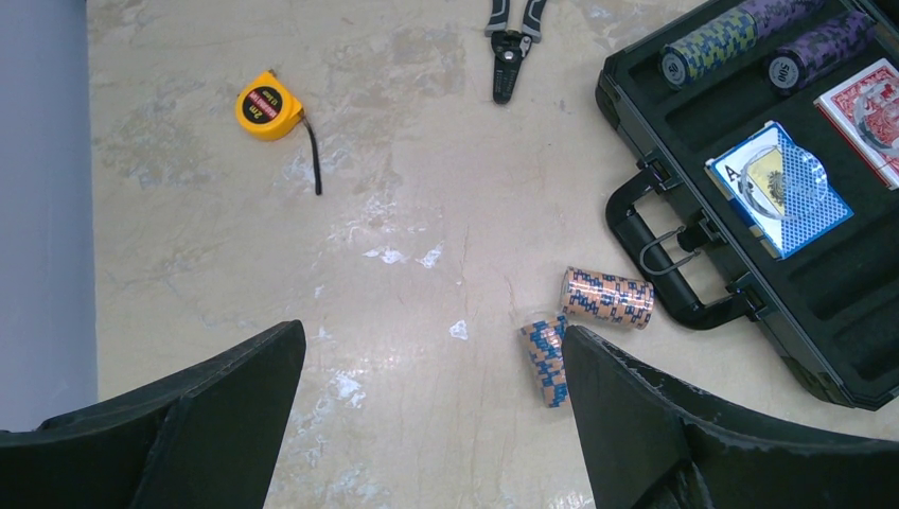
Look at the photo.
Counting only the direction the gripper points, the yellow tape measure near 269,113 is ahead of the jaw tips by 31.2 centimeters.
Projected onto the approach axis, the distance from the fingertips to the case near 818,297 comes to 13.5 centimeters.
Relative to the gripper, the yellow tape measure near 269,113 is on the left.
